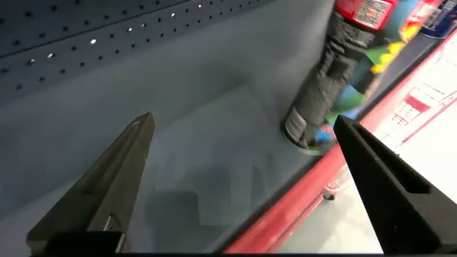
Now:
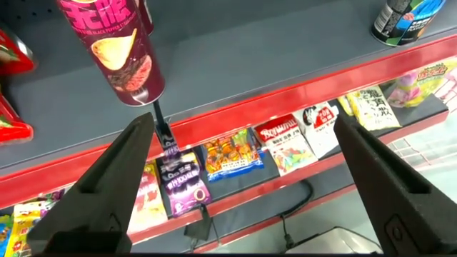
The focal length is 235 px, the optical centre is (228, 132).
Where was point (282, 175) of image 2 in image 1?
out of view
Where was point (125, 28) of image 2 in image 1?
out of view
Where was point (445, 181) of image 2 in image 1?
hidden
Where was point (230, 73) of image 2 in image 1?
out of view
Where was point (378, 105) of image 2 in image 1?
hidden
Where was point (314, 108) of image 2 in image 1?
hidden
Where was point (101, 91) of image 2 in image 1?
out of view
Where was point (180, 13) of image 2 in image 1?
out of view
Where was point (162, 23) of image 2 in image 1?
out of view
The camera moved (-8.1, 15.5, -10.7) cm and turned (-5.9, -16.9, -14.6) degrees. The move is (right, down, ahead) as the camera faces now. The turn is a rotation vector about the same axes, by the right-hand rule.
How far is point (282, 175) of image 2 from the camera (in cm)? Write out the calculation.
Match in image 1: out of view, so can't triangulate
Depth by eye ≈ 67.1 cm
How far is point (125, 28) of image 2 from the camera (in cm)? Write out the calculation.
Match in image 1: out of view, so can't triangulate
Depth by eye ≈ 21.8 cm
